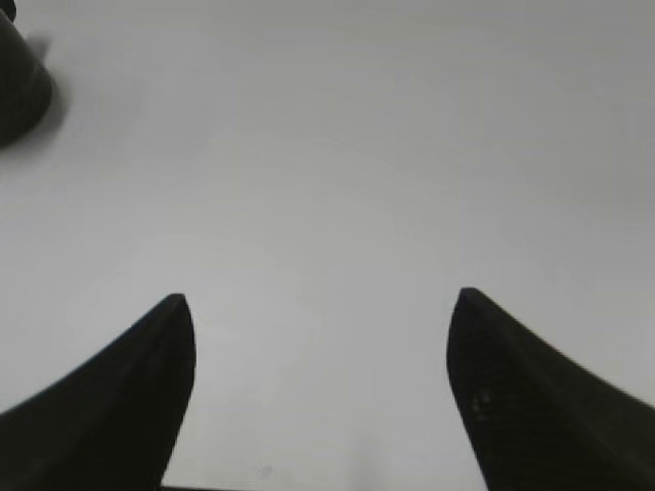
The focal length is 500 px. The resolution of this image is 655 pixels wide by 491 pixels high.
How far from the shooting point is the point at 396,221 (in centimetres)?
34.7

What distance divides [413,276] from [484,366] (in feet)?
0.757

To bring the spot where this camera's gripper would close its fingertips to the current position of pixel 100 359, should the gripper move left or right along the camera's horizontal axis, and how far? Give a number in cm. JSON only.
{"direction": "left", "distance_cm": 3.9}

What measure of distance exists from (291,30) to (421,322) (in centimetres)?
26.6

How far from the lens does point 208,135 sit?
374 mm

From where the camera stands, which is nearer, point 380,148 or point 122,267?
point 122,267

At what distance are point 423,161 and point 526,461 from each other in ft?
0.990

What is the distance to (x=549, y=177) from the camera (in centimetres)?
36.6

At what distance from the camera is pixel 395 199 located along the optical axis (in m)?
0.355

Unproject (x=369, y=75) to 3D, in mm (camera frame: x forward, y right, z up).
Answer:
(404, 32, 122)

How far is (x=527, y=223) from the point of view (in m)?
0.348

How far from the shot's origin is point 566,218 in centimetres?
35.1

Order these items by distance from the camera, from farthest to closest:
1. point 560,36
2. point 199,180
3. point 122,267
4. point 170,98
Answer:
point 560,36
point 170,98
point 199,180
point 122,267

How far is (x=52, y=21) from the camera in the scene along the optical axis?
1.382 feet

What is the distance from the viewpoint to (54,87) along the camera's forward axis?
390 millimetres

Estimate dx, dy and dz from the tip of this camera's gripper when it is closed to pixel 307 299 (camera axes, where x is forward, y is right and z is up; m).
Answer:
(0.199, -0.013, -0.021)

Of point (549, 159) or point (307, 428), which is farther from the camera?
point (549, 159)

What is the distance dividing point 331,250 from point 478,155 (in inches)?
5.26

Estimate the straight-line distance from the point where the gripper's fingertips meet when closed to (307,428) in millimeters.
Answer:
187

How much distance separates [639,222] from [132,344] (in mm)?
361

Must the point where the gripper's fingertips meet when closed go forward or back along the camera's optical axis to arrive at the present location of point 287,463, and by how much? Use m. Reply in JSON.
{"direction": "forward", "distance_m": 0.156}

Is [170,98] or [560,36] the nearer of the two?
[170,98]

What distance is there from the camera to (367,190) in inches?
14.07

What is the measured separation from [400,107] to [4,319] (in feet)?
1.002

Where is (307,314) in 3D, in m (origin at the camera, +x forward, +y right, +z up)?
(0.315, -0.014, -0.055)

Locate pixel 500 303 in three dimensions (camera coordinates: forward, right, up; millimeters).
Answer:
(322, 109, -49)

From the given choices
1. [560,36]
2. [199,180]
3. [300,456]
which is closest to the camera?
[300,456]
